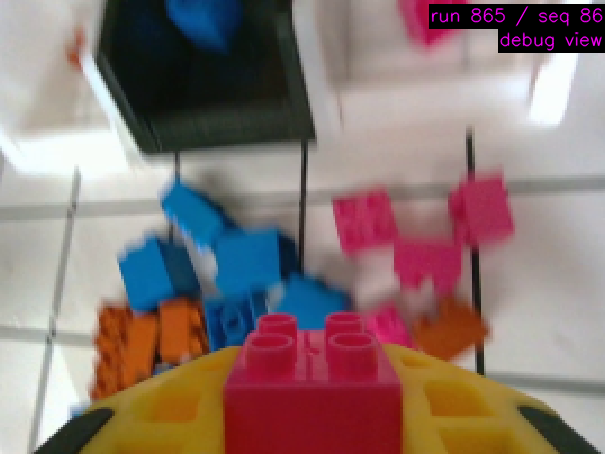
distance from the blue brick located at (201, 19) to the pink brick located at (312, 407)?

~0.257 m.

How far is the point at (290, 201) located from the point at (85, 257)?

~0.173 m.

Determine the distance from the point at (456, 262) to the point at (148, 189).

~0.222 m.

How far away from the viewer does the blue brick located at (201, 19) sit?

~0.245 m.

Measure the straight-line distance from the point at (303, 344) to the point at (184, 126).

~0.183 m.

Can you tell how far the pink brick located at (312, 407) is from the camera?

~0.065 m.

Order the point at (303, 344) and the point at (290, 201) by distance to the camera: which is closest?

The point at (303, 344).

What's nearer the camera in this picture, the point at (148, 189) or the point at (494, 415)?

The point at (494, 415).

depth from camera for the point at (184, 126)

~0.229 m.

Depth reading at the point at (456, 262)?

~0.175 m.

